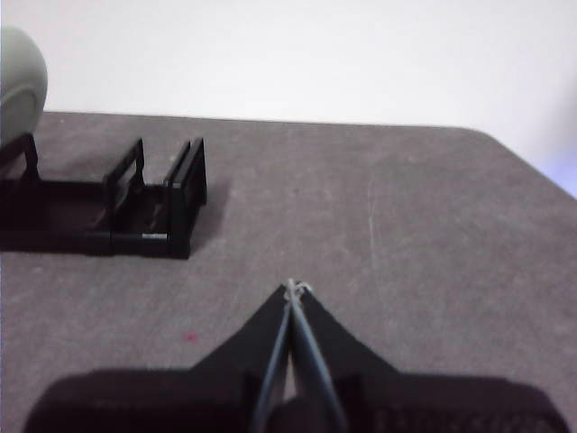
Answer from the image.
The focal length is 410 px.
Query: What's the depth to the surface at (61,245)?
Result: 368 millimetres
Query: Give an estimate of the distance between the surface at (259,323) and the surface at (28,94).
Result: 389 millimetres
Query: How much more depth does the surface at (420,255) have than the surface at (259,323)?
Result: 304 millimetres
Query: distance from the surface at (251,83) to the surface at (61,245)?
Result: 453 millimetres
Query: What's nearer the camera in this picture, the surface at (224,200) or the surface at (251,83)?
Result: the surface at (224,200)
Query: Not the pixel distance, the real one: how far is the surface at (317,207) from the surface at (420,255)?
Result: 130 millimetres
